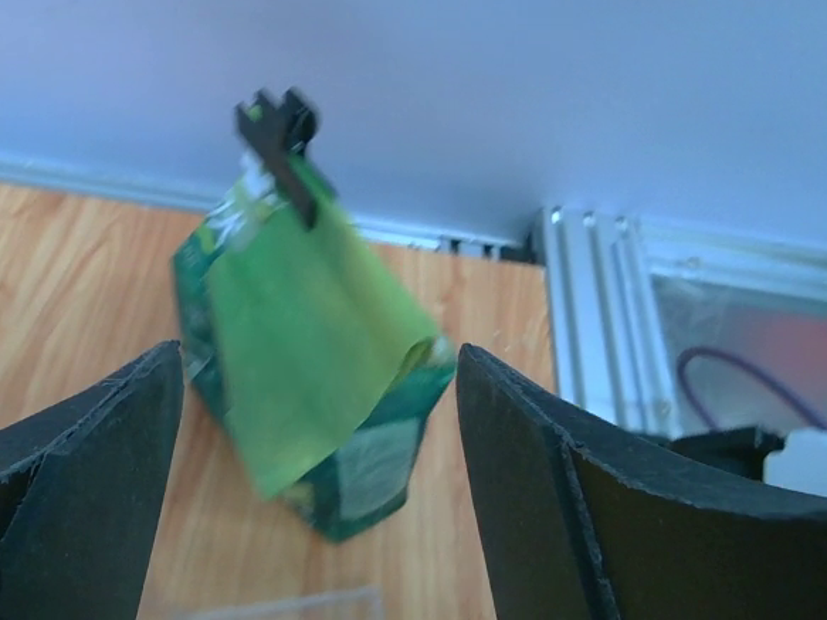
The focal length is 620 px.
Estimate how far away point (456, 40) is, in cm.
44.1
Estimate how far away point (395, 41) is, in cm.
44.8
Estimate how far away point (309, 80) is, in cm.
48.4
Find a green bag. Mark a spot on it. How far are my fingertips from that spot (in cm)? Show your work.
Where the fingertips would meet: at (317, 357), depth ≈ 14.9 cm
Green bag: at (318, 356), depth ≈ 26.2 cm
Forward = object depth − fingertip depth = 26.2 − 14.9 = 11.3 cm
Right of the fingertips ≈ -0.1 cm
Down from the fingertips ≈ 1.3 cm
Total distance = √(forward² + right² + down²) = √(11.3² + (-0.1)² + 1.3²) = 11.4 cm
